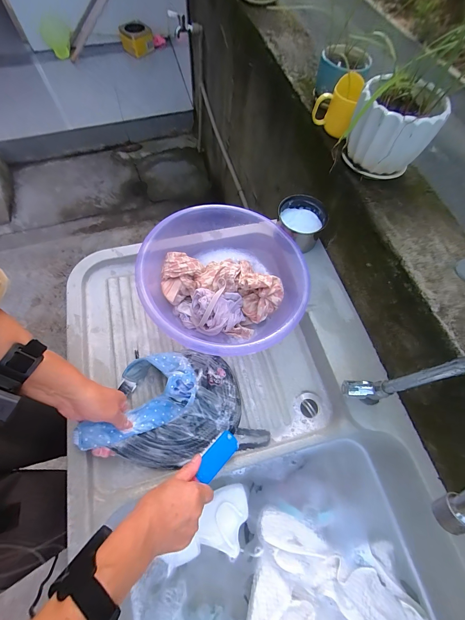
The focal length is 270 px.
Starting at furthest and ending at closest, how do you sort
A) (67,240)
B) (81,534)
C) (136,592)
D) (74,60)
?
(74,60), (67,240), (136,592), (81,534)

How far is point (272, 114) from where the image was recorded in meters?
0.704

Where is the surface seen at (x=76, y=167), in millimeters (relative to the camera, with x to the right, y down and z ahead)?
(-971, -881, 1676)

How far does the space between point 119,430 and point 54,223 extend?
159.8cm

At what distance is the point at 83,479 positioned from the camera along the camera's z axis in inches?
16.09

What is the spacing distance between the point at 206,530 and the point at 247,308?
1.379ft

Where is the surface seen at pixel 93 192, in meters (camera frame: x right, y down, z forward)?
(-0.848, -0.717, 1.644)

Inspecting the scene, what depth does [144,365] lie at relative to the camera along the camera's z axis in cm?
48.7

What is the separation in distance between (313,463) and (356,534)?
13.7cm

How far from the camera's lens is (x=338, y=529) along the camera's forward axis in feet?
1.676

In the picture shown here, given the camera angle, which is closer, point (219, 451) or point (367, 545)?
point (219, 451)

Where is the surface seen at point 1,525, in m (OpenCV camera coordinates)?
(-0.327, 0.305, 0.383)

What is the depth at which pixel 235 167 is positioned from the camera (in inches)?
44.96

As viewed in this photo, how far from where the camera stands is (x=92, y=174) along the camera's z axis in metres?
1.676

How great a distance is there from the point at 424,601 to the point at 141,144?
7.231 feet

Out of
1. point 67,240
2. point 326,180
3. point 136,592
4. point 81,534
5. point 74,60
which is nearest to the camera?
point 81,534

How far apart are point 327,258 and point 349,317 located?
0.147 metres

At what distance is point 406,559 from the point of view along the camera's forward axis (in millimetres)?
500

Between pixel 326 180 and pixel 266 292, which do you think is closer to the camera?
pixel 266 292

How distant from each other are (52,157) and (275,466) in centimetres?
208.5

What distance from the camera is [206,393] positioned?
0.454m

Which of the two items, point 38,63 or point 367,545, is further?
point 38,63

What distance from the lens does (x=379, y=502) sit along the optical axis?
53.2 centimetres
